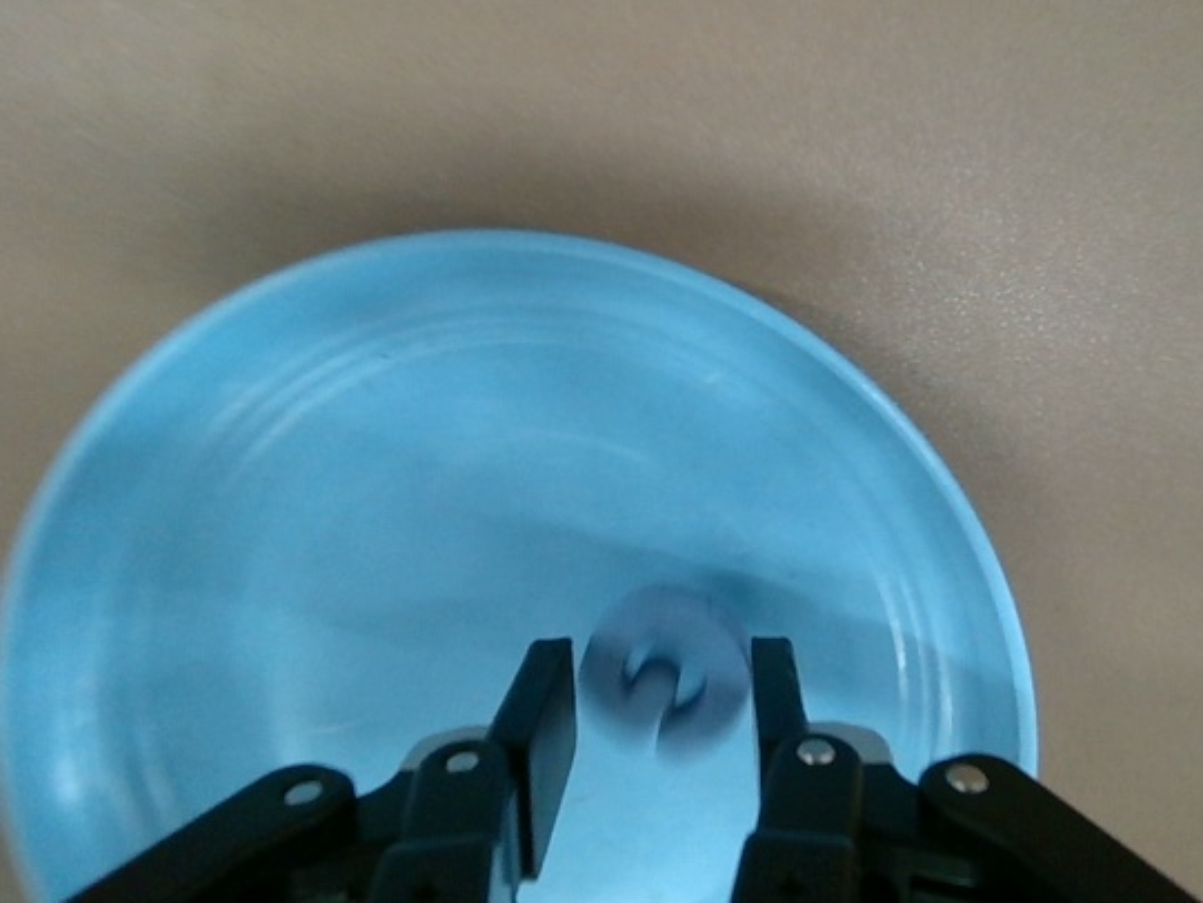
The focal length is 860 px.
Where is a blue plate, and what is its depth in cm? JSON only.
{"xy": [423, 457], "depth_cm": 17.4}
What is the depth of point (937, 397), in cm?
17.5
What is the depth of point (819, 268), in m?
0.17
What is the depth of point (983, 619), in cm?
16.0
